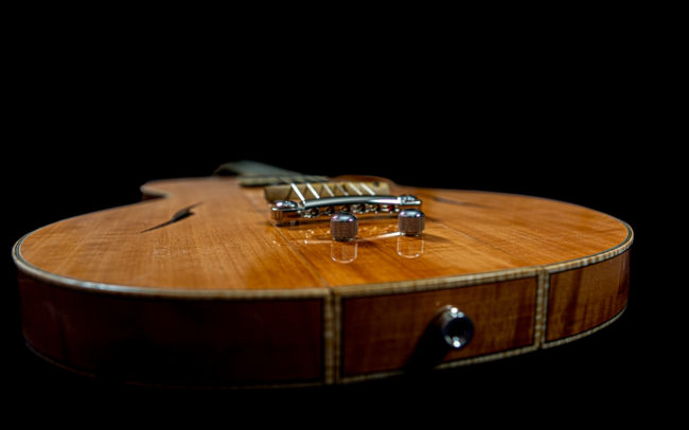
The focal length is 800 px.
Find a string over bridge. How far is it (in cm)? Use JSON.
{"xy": [340, 205], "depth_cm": 52.7}
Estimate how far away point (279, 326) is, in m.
0.374
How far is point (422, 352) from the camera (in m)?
0.391
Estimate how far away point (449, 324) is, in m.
0.382
